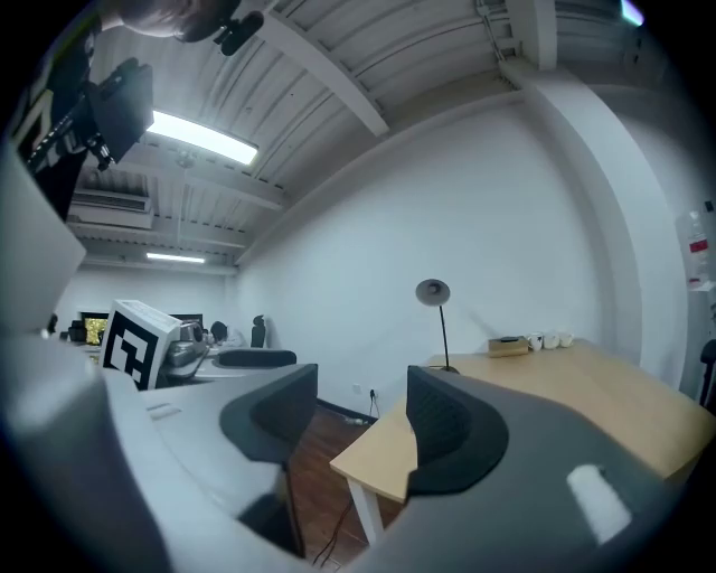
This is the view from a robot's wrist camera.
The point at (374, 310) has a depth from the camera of 1.39 metres.
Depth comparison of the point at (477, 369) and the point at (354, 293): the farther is the point at (354, 293).
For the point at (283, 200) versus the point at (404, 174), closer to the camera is the point at (404, 174).
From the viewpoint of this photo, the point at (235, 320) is 4.02 metres away.
